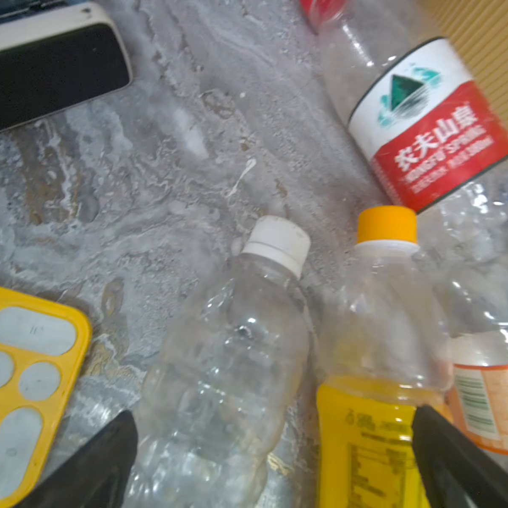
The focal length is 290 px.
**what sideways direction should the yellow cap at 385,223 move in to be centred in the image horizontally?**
left

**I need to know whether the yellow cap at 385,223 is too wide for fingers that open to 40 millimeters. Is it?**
no

